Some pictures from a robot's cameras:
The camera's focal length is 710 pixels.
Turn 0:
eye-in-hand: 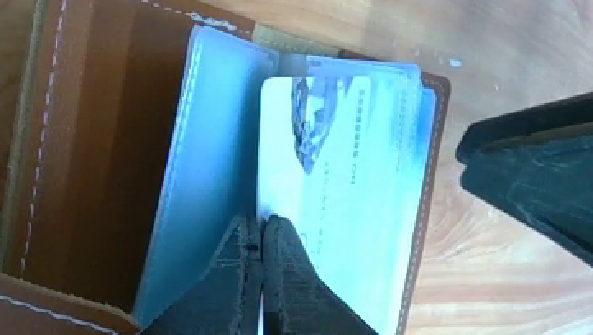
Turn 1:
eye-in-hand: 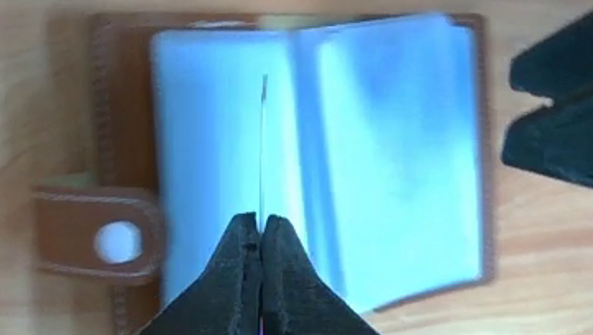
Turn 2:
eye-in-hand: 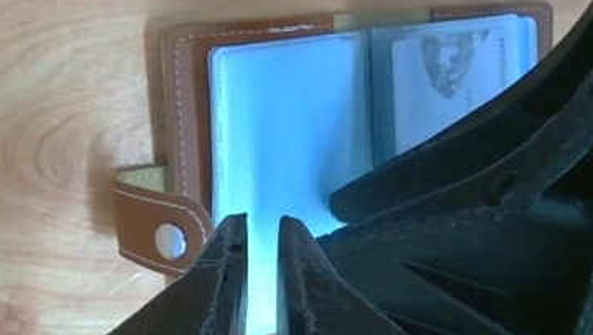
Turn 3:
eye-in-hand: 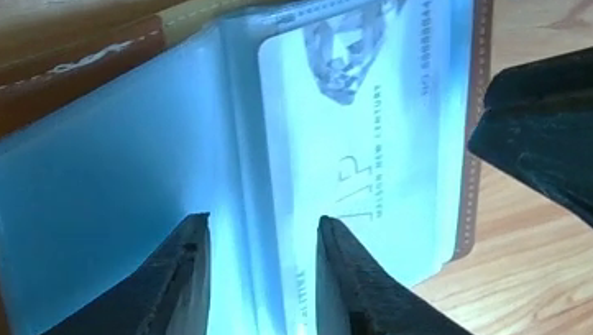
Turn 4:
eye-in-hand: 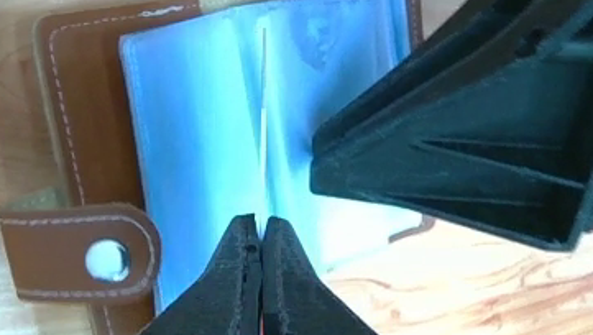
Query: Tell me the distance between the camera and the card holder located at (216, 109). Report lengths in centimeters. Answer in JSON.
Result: {"estimate_cm": 20.3}
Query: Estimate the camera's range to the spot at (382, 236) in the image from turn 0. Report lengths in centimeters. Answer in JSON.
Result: {"estimate_cm": 19.7}
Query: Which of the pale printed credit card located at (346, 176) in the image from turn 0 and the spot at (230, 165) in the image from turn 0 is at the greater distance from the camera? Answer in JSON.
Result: {"estimate": "pale printed credit card located at (346, 176) in the image from turn 0"}
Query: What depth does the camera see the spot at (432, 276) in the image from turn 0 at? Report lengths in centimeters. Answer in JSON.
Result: {"estimate_cm": 26.7}
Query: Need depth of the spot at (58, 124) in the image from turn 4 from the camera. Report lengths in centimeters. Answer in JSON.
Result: {"estimate_cm": 17.6}
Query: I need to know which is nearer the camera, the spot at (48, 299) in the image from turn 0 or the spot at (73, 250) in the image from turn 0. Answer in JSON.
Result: {"estimate": "spot at (48, 299) in the image from turn 0"}
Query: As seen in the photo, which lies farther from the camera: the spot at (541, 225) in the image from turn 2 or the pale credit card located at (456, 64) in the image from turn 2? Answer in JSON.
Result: {"estimate": "pale credit card located at (456, 64) in the image from turn 2"}
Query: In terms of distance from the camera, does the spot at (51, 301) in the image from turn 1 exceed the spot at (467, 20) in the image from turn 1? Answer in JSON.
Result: {"estimate": false}
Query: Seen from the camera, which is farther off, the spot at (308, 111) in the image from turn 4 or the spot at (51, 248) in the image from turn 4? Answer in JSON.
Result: {"estimate": "spot at (308, 111) in the image from turn 4"}
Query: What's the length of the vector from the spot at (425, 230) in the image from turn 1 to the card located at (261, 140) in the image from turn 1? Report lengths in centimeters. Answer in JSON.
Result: {"estimate_cm": 7.7}
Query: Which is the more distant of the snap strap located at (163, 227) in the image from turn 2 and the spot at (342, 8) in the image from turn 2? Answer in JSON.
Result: {"estimate": "spot at (342, 8) in the image from turn 2"}
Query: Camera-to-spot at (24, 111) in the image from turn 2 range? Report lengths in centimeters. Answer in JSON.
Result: {"estimate_cm": 18.8}
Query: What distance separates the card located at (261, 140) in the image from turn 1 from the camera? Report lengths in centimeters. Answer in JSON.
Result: {"estimate_cm": 20.7}
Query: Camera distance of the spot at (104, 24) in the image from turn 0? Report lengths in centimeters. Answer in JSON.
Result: {"estimate_cm": 12.8}
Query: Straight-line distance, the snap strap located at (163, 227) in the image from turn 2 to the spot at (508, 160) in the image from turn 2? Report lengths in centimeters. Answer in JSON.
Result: {"estimate_cm": 8.9}
